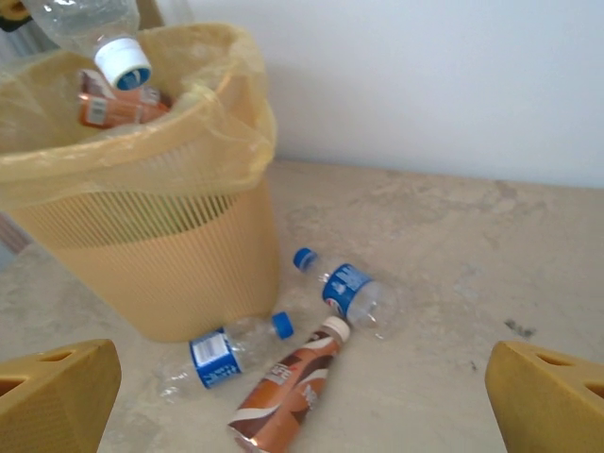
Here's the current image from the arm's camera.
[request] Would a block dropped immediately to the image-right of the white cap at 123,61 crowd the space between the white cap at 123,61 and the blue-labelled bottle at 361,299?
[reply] Yes
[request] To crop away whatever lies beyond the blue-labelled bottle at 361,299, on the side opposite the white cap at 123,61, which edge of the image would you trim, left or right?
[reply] Right
